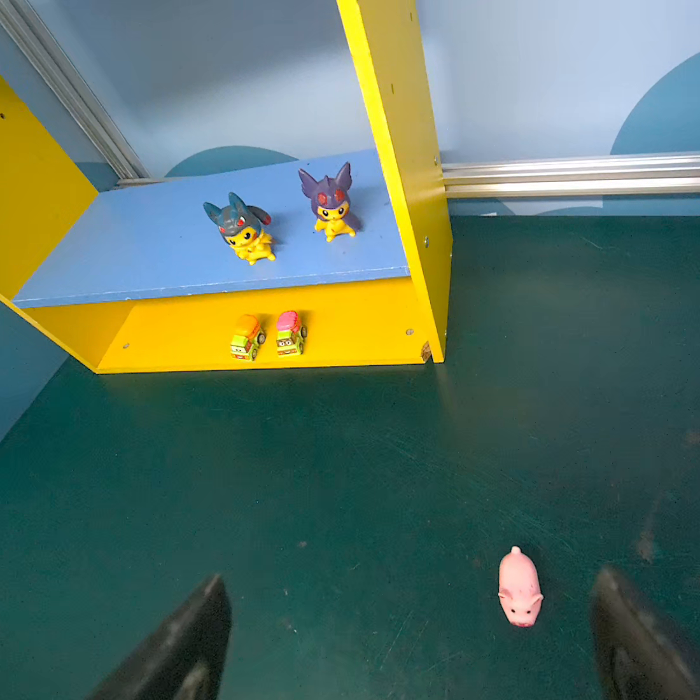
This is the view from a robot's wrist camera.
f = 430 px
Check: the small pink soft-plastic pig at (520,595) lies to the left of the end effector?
nope
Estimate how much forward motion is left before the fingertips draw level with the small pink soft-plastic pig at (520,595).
15.9 centimeters
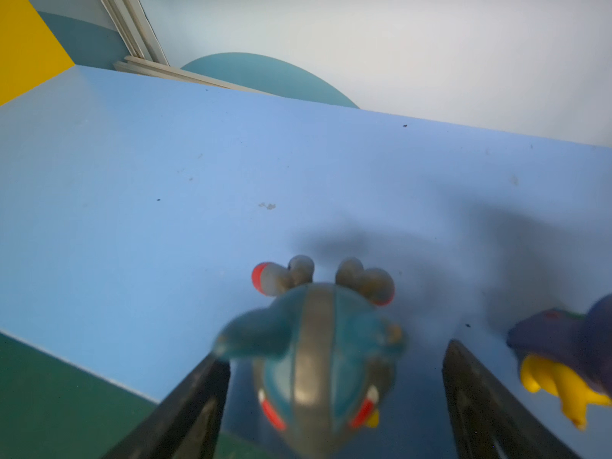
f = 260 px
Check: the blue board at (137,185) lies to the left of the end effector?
yep
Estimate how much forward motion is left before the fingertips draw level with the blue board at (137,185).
9.4 centimeters
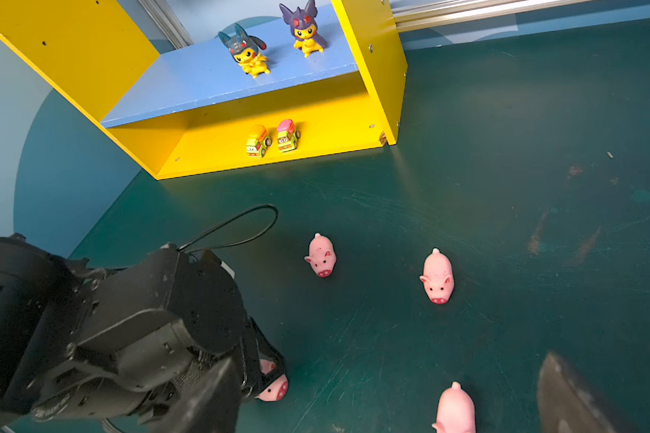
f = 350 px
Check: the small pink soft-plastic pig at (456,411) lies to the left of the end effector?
nope
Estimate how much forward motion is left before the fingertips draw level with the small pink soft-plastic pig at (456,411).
12.1 centimeters
